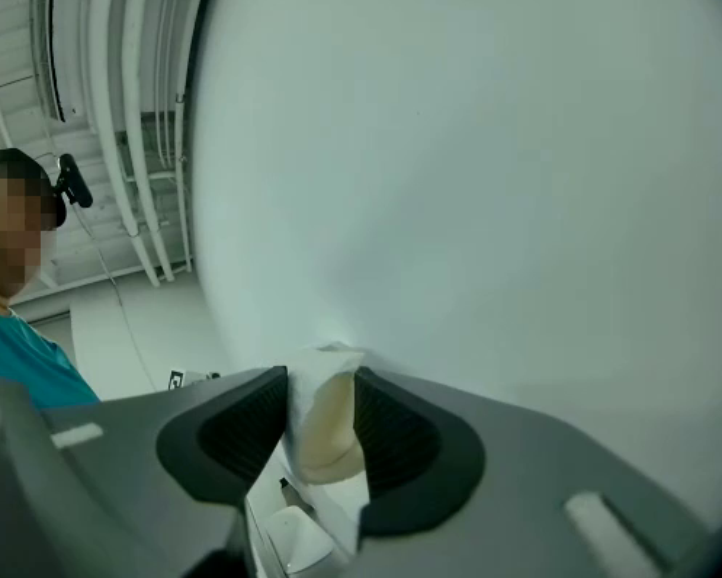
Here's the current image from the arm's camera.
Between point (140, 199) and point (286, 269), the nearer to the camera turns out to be point (286, 269).
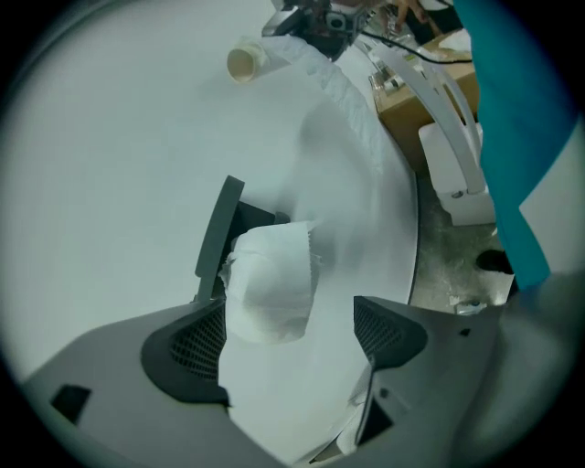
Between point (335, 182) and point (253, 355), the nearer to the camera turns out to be point (253, 355).
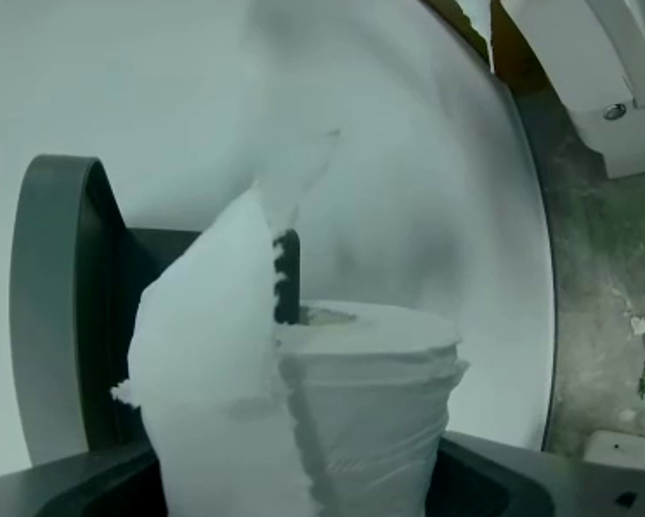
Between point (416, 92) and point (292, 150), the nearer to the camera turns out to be point (292, 150).
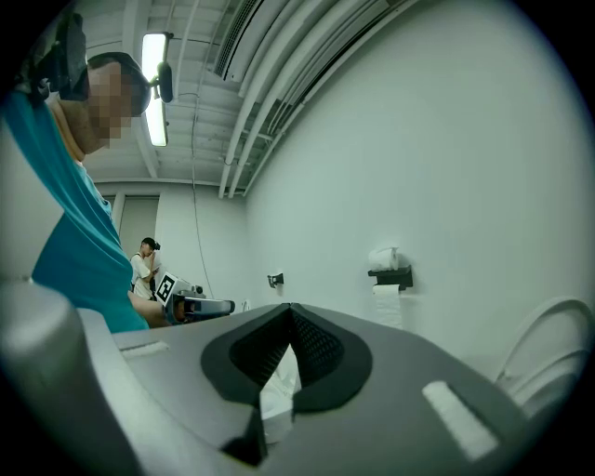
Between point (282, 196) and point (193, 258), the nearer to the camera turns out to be point (282, 196).
